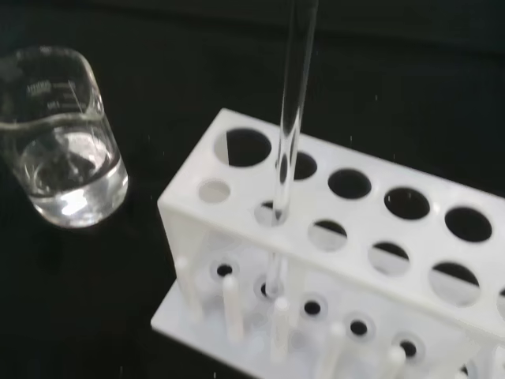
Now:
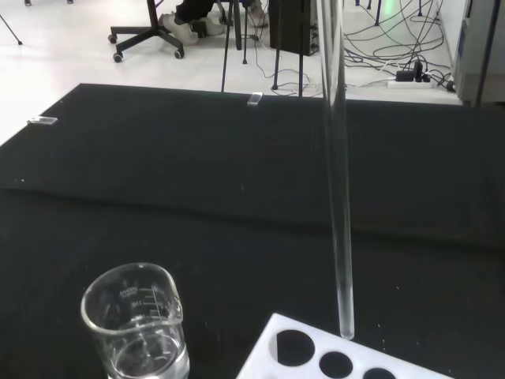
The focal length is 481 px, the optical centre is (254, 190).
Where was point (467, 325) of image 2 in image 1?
[448, 135]
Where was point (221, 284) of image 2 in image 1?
[166, 93]
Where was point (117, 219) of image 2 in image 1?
[36, 17]
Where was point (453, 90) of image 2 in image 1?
out of view
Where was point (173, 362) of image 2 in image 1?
[104, 174]
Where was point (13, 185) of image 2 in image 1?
out of view
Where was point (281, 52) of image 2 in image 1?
out of view
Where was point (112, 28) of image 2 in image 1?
out of view
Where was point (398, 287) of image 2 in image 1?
[374, 95]
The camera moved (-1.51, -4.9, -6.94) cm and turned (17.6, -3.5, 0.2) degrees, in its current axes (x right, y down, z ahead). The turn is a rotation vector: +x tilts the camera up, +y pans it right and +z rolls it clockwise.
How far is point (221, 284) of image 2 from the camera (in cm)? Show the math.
Match in image 1: (166, 93)
Lens distortion: small
Without the rotation = (166, 93) rotated by (-17.6, 3.5, -0.2) degrees = (197, 243)
Parallax in y = 243 − 284 = -41 px
Pixels from centre = 243 − 190 = 53 px
Depth = (focal length × move down − pixels from centre × move ahead) / parallax = (481 × (-4.9) − 53 × (-6.94)) / (-41) = (-2356.9 − (-367.82)) / (-41) = -1989.08 / (-41) = 48.5 cm
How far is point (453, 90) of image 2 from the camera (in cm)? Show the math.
Match in image 1: out of view, so can't triangulate
Estimated depth ≈ 246.0 cm
